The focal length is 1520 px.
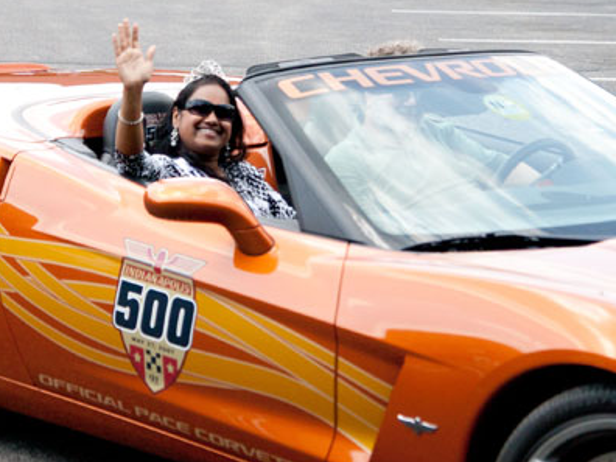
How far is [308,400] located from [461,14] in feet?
43.6

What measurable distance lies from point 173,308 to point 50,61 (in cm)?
902

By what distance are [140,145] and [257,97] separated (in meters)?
0.54

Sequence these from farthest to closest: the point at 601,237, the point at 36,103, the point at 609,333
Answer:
the point at 36,103 > the point at 601,237 > the point at 609,333

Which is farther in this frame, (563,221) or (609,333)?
(563,221)

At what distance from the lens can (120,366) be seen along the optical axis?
403 centimetres

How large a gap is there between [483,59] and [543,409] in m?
1.59

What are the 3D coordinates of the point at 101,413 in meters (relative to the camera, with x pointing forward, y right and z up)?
(4.14, -0.56, -0.50)

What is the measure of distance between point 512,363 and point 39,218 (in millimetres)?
1540

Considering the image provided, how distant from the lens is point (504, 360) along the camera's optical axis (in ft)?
10.7

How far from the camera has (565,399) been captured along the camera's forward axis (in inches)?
126

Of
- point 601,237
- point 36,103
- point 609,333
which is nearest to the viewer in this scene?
point 609,333

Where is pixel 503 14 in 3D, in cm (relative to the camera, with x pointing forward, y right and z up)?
(1658, 213, 236)

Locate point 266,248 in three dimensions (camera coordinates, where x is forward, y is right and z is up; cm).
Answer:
(375, -10, -4)

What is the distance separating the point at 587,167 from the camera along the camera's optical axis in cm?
416

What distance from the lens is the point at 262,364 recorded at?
12.1 feet

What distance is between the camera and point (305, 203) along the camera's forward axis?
385 centimetres

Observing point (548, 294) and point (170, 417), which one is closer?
point (548, 294)

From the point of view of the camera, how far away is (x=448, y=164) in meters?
4.02

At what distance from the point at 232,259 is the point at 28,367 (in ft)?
2.79

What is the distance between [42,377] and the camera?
4.26m

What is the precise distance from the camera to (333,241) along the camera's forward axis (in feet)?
12.2

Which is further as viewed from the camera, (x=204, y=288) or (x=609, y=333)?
(x=204, y=288)
